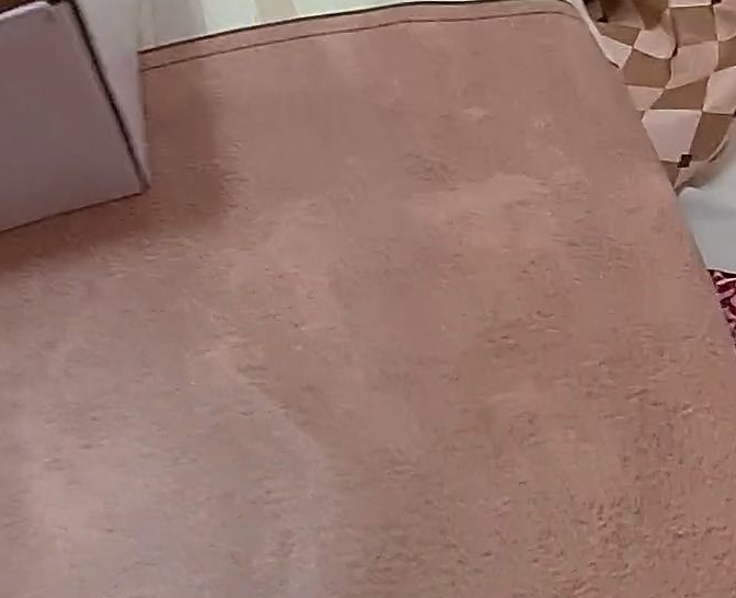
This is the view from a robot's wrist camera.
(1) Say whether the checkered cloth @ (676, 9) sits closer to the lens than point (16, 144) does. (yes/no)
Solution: no
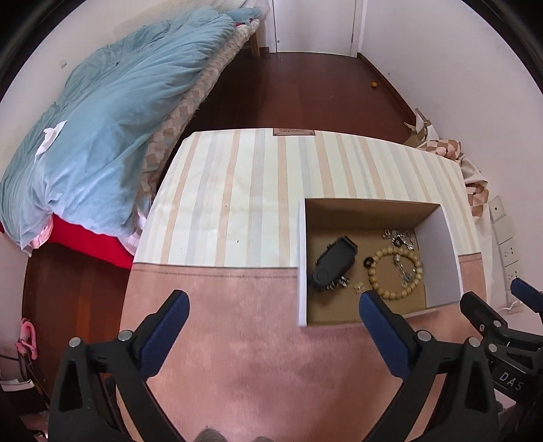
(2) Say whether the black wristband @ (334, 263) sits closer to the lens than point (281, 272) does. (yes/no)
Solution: yes
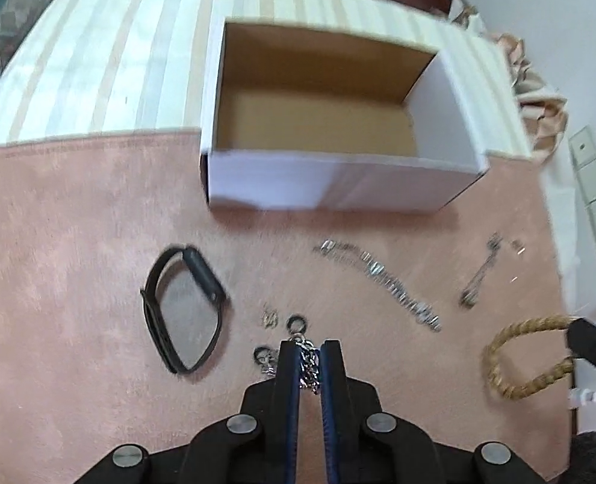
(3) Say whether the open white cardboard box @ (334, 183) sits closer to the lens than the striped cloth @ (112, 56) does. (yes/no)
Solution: yes
